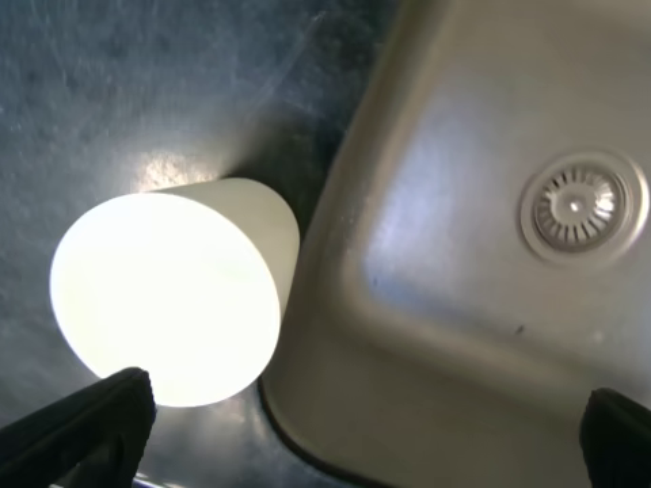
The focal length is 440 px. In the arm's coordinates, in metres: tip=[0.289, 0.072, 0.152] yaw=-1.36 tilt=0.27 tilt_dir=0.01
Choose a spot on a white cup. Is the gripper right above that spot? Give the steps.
White cup: at (141, 248)
Where the gripper would land: (374, 214)
Offset right in the image ≈ -0.073 m
Offset up in the image ≈ 0.016 m, after correcting for the viewing angle (in raw pixels, the point is below the landing spot)
Image right, in the arm's axes = (cos(yaw), sin(yaw)) = (cos(-1.36), sin(-1.36)) = (0.209, -0.978)
Image up, in the arm's axes = (-sin(yaw), cos(yaw)) = (0.978, 0.209)
Move = offset right × image right + offset up × image up = -0.073 × (0.209, -0.978) + 0.016 × (0.978, 0.209) = (0.000, 0.075) m
Goal = tip + move = (0.289, 0.072) + (0.000, 0.075) = (0.289, 0.147) m
Distance to move = √(0.000² + 0.075²) = 0.075 m
Lined up (within 0.02 m)? 0.075 ≥ 0.02, so no
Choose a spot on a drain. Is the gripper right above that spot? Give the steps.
Drain: at (583, 209)
Where the gripper would land: (374, 214)
Offset right in the image ≈ 0.109 m
Offset up in the image ≈ 0.000 m
Image right, in the arm's axes = (cos(yaw), sin(yaw)) = (cos(-1.36), sin(-1.36)) = (0.209, -0.978)
Image up, in the arm's axes = (-sin(yaw), cos(yaw)) = (0.978, 0.209)
Move = offset right × image right + offset up × image up = 0.109 × (0.209, -0.978) + 0.000 × (0.978, 0.209) = (0.023, -0.107) m
Goal = tip + move = (0.289, 0.072) + (0.023, -0.107) = (0.312, -0.035) m
Distance to move = √(0.023² + (-0.107)²) = 0.109 m
Lined up (within 0.02 m)? 0.109 ≥ 0.02, so no
